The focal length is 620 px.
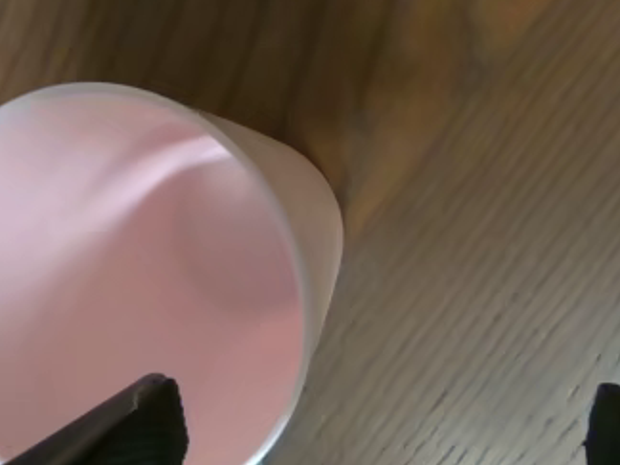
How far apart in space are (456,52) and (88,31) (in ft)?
0.37

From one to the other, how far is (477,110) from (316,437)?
0.11 metres

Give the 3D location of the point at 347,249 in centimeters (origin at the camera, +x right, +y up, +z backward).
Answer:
(1.2, -0.5, -18.6)

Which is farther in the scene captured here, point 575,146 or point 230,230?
point 230,230

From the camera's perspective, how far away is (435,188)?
177 millimetres

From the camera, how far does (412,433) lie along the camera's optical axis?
7.51 inches

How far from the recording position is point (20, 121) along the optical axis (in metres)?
0.12

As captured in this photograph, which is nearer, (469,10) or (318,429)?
(469,10)

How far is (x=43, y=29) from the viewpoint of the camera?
7.81 inches

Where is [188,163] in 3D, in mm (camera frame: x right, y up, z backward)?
(-36, 21, -191)

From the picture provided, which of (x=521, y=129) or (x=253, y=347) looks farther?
(x=253, y=347)

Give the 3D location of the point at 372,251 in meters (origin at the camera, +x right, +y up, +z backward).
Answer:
(0.019, -0.006, -0.185)

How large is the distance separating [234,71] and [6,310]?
0.09 m

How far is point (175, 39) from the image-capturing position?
0.19 metres

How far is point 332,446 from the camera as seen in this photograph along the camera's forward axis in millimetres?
198

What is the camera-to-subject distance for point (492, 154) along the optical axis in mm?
172

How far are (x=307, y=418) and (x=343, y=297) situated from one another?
0.04 m

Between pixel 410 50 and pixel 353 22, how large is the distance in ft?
0.06

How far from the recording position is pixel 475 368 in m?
0.18

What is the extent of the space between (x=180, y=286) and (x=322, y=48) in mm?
83

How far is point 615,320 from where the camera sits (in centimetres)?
17.0
